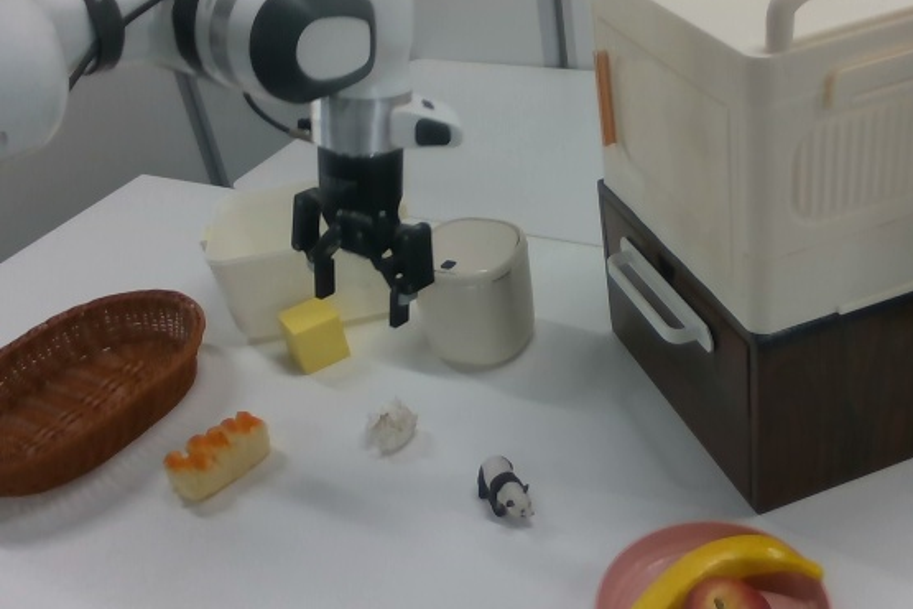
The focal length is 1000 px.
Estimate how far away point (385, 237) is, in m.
0.89
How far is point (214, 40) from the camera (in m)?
0.74
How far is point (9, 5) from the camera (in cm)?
57.1
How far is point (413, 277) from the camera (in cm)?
88.4
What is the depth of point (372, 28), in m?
0.78
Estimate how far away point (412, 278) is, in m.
0.89
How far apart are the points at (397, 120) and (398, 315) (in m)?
0.18
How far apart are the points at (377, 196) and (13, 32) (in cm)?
35.0
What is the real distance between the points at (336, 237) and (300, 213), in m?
0.05
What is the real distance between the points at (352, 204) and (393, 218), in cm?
4.2
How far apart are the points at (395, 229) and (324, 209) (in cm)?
7.8
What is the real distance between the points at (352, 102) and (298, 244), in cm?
18.6
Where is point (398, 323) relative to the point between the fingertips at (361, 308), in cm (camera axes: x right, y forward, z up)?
4.0, -2.7, -1.3
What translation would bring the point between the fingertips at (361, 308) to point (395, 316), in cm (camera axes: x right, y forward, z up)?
3.8, -3.5, -0.7
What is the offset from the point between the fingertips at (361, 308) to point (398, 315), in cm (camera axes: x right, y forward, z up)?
4.0, -3.4, -0.6
